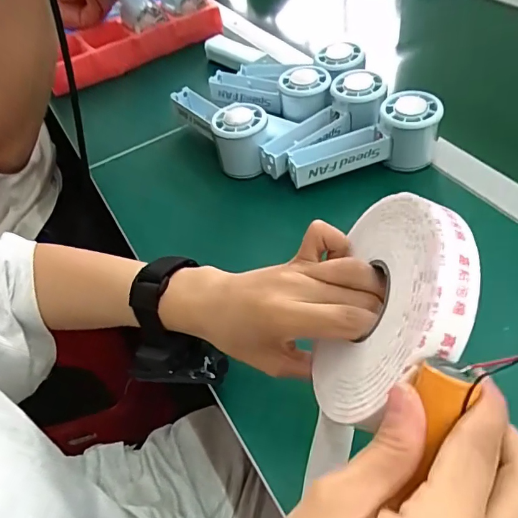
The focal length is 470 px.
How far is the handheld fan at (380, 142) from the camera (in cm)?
45.4
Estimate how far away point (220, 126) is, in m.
0.491
